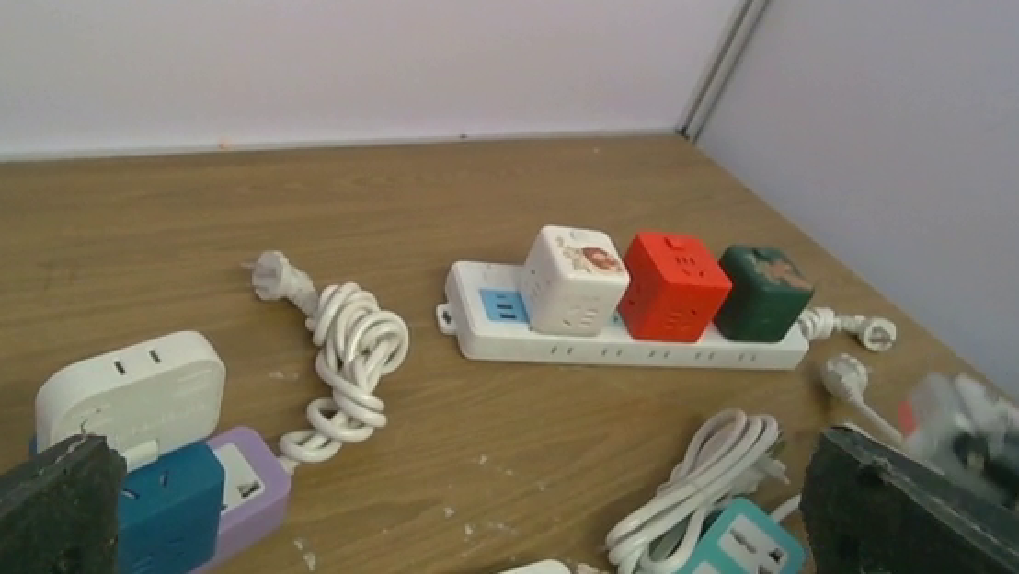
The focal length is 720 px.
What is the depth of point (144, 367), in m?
0.259
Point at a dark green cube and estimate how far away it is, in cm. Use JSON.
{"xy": [769, 297], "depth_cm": 54.1}
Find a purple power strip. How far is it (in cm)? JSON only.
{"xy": [258, 514], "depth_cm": 35.2}
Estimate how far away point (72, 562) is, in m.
0.083
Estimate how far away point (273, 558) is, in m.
0.365
